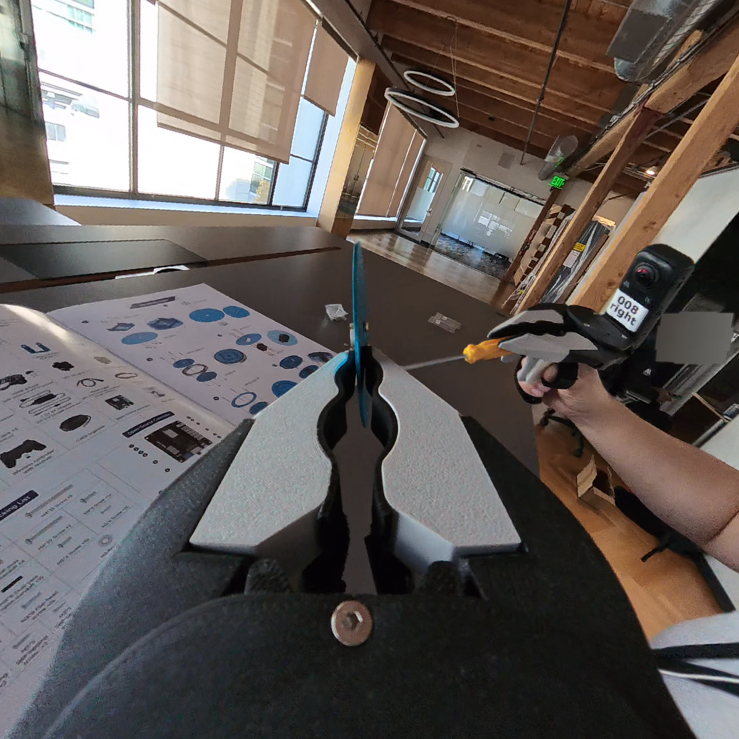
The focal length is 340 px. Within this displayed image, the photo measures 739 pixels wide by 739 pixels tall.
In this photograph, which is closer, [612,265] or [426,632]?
[426,632]

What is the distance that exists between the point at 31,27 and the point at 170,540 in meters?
3.42

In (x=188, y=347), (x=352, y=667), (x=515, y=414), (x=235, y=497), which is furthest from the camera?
(x=515, y=414)

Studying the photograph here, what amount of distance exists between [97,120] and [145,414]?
4.30 metres

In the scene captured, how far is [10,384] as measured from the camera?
0.774 feet

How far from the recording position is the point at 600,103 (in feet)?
15.36

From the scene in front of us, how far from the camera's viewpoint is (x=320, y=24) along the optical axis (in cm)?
472.1

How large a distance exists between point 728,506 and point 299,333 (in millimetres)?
547

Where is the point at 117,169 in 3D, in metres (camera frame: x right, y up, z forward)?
(-2.516, 1.960, 3.452)

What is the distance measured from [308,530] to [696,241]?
620.5 cm

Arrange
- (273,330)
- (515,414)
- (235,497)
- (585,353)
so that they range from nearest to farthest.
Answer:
(235,497) → (585,353) → (273,330) → (515,414)

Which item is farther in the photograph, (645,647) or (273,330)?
(273,330)

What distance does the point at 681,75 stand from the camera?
10.193 ft

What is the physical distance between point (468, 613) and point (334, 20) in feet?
20.89

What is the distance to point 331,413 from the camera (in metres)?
0.10

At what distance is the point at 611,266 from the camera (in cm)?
253.9

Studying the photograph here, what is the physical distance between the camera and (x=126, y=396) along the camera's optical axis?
0.27 meters

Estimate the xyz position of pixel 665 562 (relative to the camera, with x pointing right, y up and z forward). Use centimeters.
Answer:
(191.3, -126.4, 221.0)

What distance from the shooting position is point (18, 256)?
0.41 meters

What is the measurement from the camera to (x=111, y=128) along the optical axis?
10.701 feet

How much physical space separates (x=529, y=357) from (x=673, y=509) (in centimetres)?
27.0

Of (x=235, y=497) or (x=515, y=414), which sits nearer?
(x=235, y=497)

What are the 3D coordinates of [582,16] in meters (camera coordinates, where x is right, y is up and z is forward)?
(2.157, 3.563, 3.717)
